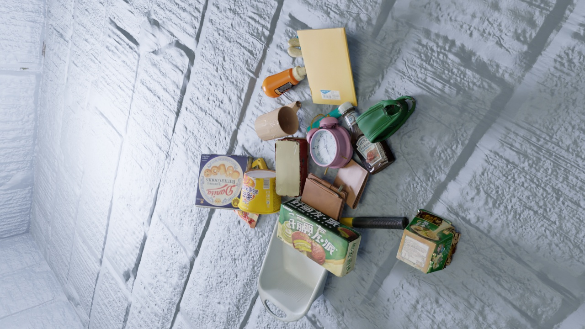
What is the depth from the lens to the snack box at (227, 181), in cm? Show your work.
Edges: (199, 167), (251, 167)
Real span parallel to the image plane ≈ 17.4 cm
Span in the image = 251 - 199 = 52 px
Focal length ≈ 420 px
Distance from the camera = focal length * real span / span in the image = 420 * 17.4 / 52 = 140.5 cm
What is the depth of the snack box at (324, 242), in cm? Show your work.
Edges: (279, 215), (356, 258)
Real span parallel to the image plane ≈ 24.0 cm
Span in the image = sqrt((356 - 279)^2 + (258 - 215)^2) = 88 px
Distance from the camera = focal length * real span / span in the image = 420 * 24.0 / 88 = 114.5 cm
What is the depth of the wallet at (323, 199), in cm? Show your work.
Edges: (304, 185), (343, 206)
Real span parallel to the image plane ≈ 12.3 cm
Span in the image = sqrt((343 - 304)^2 + (206 - 185)^2) = 44 px
Distance from the camera = focal length * real span / span in the image = 420 * 12.3 / 44 = 117.4 cm
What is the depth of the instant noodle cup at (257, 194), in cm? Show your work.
Edges: (259, 169), (259, 214)
Real span parallel to the image plane ≈ 13.8 cm
Span in the image = 214 - 169 = 45 px
Distance from the camera = focal length * real span / span in the image = 420 * 13.8 / 45 = 128.8 cm
